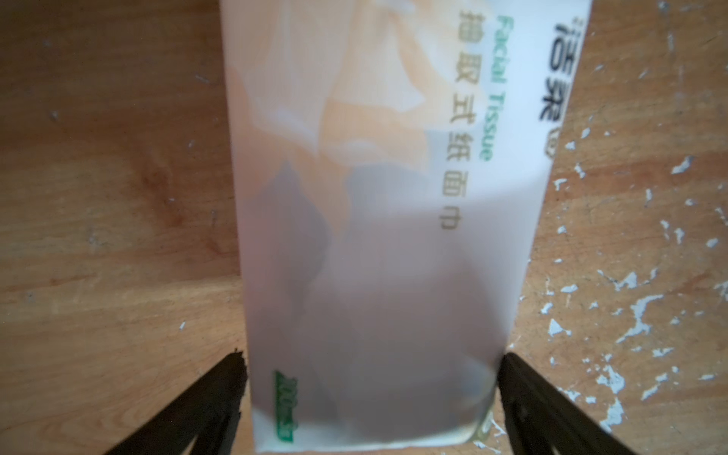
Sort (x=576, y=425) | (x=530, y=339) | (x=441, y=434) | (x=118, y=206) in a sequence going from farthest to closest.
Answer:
1. (x=530, y=339)
2. (x=118, y=206)
3. (x=441, y=434)
4. (x=576, y=425)

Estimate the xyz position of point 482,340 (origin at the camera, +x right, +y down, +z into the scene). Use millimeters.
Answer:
(35, 35, 79)

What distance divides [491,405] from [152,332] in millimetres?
159

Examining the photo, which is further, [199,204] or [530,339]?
[530,339]

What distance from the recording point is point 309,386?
77 millimetres

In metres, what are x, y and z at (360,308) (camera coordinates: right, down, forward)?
(-0.002, 0.023, 0.071)

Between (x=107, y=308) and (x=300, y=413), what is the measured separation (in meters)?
0.117

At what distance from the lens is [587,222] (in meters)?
0.131

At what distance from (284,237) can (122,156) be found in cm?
9.9

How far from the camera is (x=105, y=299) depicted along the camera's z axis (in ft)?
0.405

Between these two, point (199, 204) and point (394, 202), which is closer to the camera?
point (394, 202)

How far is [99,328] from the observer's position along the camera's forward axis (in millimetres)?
127

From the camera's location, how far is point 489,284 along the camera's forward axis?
74 millimetres

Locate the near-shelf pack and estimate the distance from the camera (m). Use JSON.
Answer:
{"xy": [386, 196], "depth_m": 0.064}

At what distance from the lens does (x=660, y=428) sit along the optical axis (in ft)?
0.563

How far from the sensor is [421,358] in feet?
0.252

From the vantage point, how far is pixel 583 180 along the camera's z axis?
0.126m

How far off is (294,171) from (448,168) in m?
0.038
